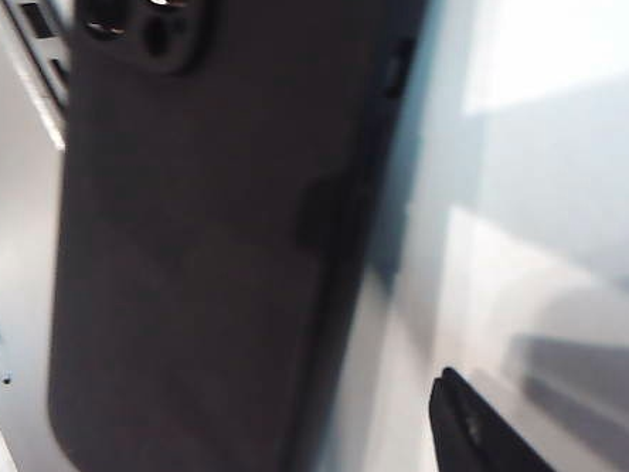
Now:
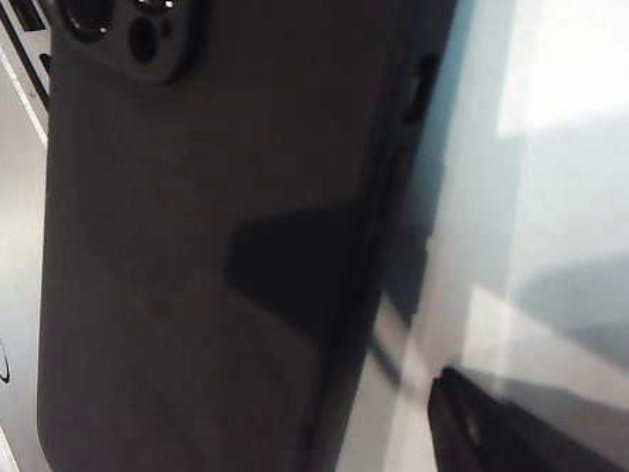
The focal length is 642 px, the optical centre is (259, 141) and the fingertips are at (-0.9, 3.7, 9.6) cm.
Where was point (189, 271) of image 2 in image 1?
[196, 242]
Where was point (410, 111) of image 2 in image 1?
[390, 87]
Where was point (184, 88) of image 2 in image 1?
[194, 77]
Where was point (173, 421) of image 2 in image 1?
[181, 385]
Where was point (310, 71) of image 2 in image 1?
[306, 57]
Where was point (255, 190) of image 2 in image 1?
[257, 164]
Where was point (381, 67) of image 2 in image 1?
[366, 49]
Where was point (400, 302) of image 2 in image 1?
[383, 266]
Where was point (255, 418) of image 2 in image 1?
[258, 372]
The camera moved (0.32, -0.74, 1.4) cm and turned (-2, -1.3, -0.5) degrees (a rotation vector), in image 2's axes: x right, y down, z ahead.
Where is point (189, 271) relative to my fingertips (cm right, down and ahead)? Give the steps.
Same point in image 1: (196, 242)
Lens distortion: small
With the camera's turn undone = (196, 242) rotated by (2, 1.3, 0.5) degrees = (210, 218)
Disparity in y = 218 - 271 = -53 px
Pixels from centre = 218 - 141 = 77 px
Depth = (focal length * move down - pixels from centre * move ahead) / disparity = (642 * (-0.74) - 77 * 1.4) / (-53) = (-475.08 - 107.8) / (-53) = -582.88 / (-53) = 11.0 cm
Right of the camera = (x - centre x) * depth / focal length = (189 - 259) * 11.0 / 642 = -1.2 cm
Down from the camera = (y - centre y) * depth / focal length = (271 - 141) * 11.0 / 642 = 2.2 cm
Offset = (right, down, depth) - fingertips = (-1.2, 2.2, 11.0) - (-0.9, 3.7, 9.6) = (-0.3, -1.5, 1.4) cm
Between the fingers? no
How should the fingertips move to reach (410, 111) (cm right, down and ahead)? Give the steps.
Same point in image 1: (390, 87)
Lens distortion: small
With the camera's turn undone = (390, 87) rotated by (2, 1.3, 0.5) degrees = (406, 65)
Disparity in y = 65 - 111 = -46 px
Pixels from centre = 65 - 141 = -76 px
Depth = (focal length * move down - pixels from centre * move ahead) / disparity = (642 * (-0.74) - (-76) * 1.4) / (-46) = (-475.08 - (-106.4)) / (-46) = -368.68 / (-46) = 8.0 cm
Right of the camera = (x - centre x) * depth / focal length = (410 - 259) * 8.0 / 642 = 1.9 cm
Down from the camera = (y - centre y) * depth / focal length = (111 - 141) * 8.0 / 642 = -0.4 cm
Offset = (right, down, depth) - fingertips = (1.9, -0.4, 8.0) - (-0.9, 3.7, 9.6) = (2.8, -4.1, -1.6) cm
Between the fingers? no
